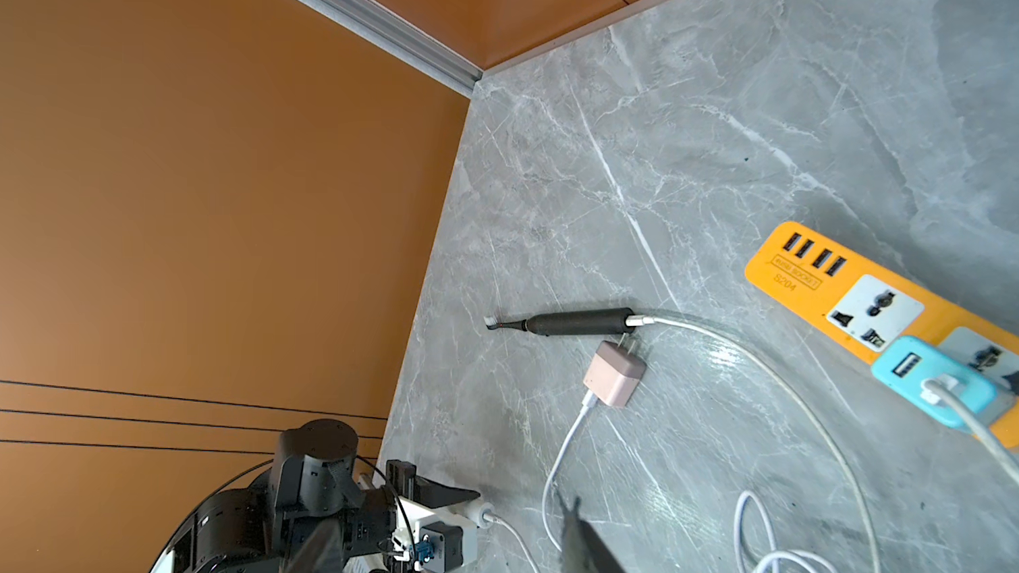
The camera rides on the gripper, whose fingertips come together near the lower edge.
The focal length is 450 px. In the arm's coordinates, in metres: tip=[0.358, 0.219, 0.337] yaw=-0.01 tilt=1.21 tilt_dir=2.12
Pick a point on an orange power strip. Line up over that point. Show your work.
Orange power strip: pixel (861, 302)
Where the gripper would land: (909, 533)
Error right in the image ≈ 0.025 m (as if seen from straight overhead; perspective puts the point's pixel left of the landing spot)
Error up in the image ≈ 0.119 m
Image right, in the arm's axes = (cos(yaw), sin(yaw)) = (cos(-0.01), sin(-0.01)) = (1.000, -0.010)
Image up, in the arm's axes = (-sin(yaw), cos(yaw)) = (0.010, 1.000)
Move = error right × image right + error up × image up = 0.025 × (1.000, -0.010) + 0.119 × (0.010, 1.000) = (0.026, 0.119) m
Target = tip + move = (0.358, 0.219) + (0.026, 0.119) = (0.384, 0.338) m
Length of the move = √(0.026² + 0.119²) = 0.122 m
Lined up already (within 0.02 m)? 0.122 ≥ 0.02, so no
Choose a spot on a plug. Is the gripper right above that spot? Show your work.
Plug: pixel (613, 375)
Where the gripper would land: (909, 533)
Error right in the image ≈ -0.163 m
Error up in the image ≈ 0.119 m
Image right, in the arm's axes = (cos(yaw), sin(yaw)) = (cos(-0.01), sin(-0.01)) = (1.000, -0.010)
Image up, in the arm's axes = (-sin(yaw), cos(yaw)) = (0.010, 1.000)
Move = error right × image right + error up × image up = -0.163 × (1.000, -0.010) + 0.119 × (0.010, 1.000) = (-0.162, 0.121) m
Target = tip + move = (0.358, 0.219) + (-0.162, 0.121) = (0.196, 0.340) m
Length of the move = √((-0.162)² + 0.121²) = 0.202 m
Lined up (within 0.02 m)? 0.202 ≥ 0.02, so no
